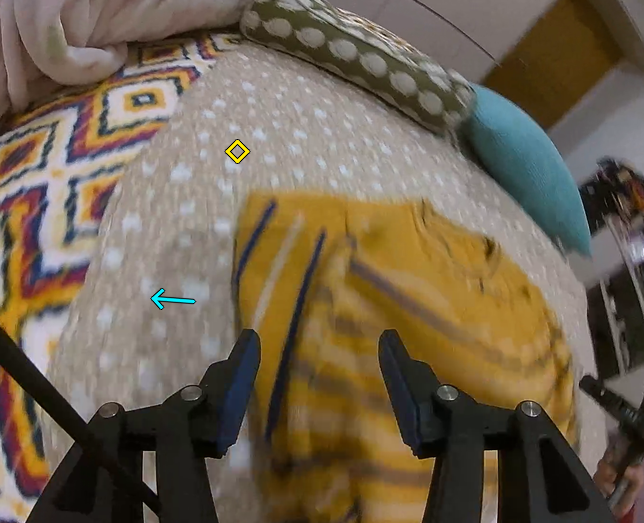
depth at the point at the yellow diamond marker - 23 centimeters
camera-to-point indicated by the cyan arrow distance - 15 centimeters
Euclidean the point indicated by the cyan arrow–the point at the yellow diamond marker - 15 centimeters
